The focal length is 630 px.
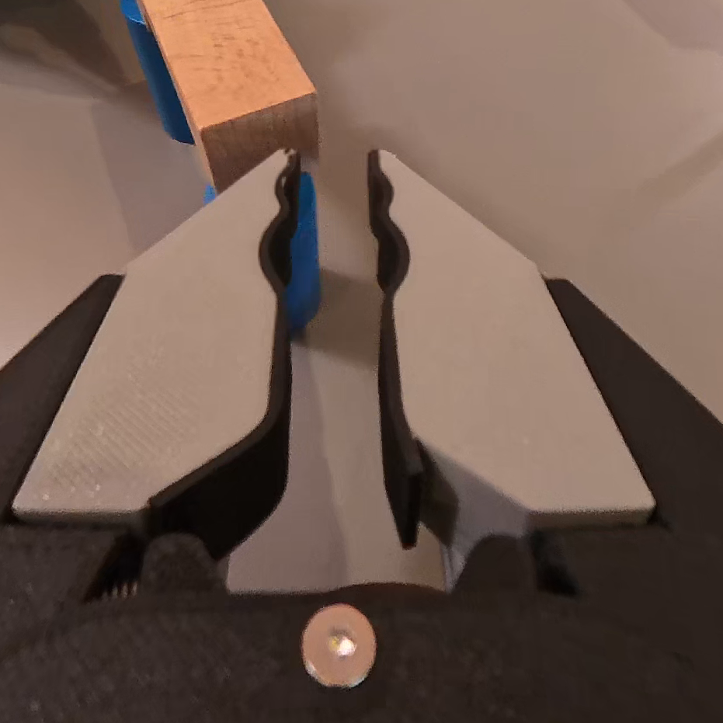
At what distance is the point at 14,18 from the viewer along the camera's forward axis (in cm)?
26.4

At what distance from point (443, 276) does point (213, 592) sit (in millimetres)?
54

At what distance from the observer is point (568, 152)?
9.43 inches

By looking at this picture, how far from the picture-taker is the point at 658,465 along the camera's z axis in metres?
0.074

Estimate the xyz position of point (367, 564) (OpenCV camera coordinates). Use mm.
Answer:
(1, 51, 189)

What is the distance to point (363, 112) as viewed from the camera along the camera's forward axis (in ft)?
0.805

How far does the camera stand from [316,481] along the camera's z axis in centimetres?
19.6

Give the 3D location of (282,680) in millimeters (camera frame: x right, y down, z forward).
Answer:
(-6, 23, 55)

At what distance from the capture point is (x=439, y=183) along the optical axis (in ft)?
0.767

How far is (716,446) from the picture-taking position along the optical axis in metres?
0.076

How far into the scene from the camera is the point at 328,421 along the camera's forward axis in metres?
0.202

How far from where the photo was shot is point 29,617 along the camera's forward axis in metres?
0.061

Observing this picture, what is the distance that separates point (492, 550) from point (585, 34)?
0.275 meters

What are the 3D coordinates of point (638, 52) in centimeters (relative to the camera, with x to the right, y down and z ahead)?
(12.5, -14.0, 26.0)
